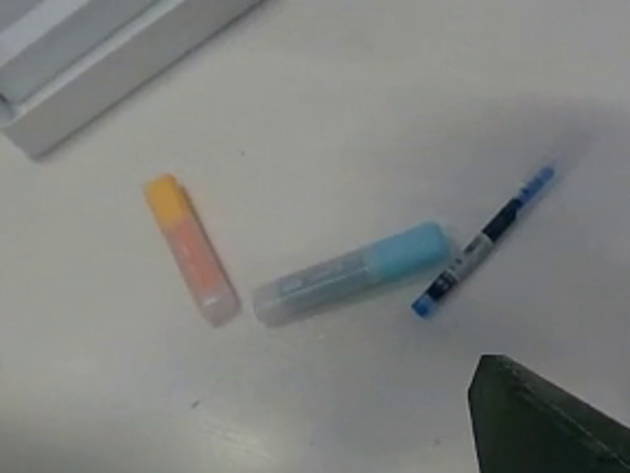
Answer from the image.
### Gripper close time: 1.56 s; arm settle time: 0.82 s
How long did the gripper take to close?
1.56 s

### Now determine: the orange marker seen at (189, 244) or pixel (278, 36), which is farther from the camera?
pixel (278, 36)

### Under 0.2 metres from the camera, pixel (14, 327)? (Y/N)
N

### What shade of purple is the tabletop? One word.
White

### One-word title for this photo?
Stationery

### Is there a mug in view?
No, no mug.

